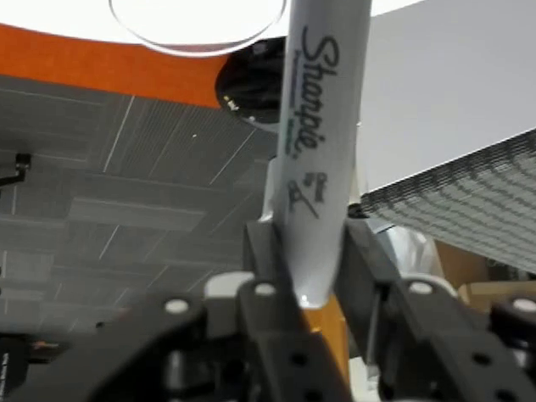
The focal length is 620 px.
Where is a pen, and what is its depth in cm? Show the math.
Pixel: (326, 99)
Edges: (281, 92), (361, 99)
Span in the image = √((361 − 281)² + (99 − 92)²) = 80 px
Actual span ≈ 1.9 cm
Depth = focal length × actual span / span in the image = 620 × 1.9 / 80 = 14.7 cm
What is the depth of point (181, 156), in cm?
239.1
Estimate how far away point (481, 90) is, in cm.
108.7
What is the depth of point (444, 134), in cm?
112.2
